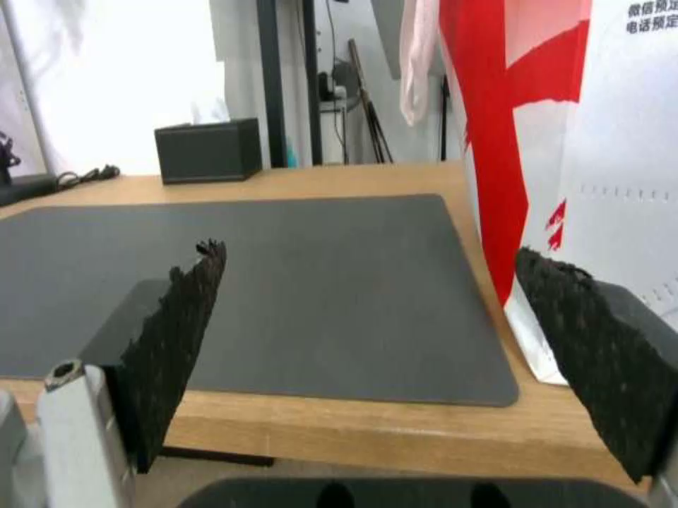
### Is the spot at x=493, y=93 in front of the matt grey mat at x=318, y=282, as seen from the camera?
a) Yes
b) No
a

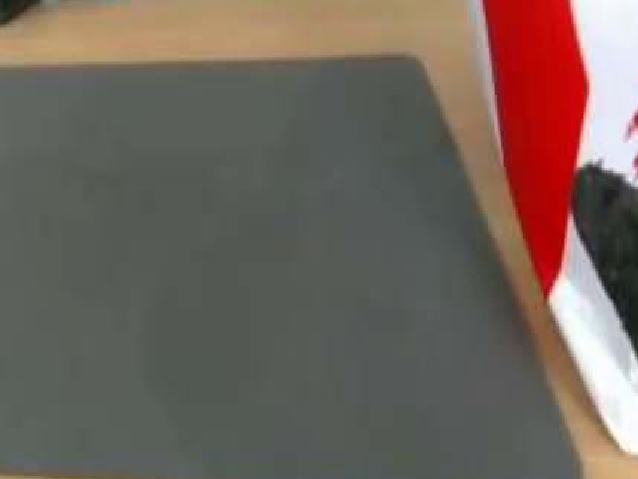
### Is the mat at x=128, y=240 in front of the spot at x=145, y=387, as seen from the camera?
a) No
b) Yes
a

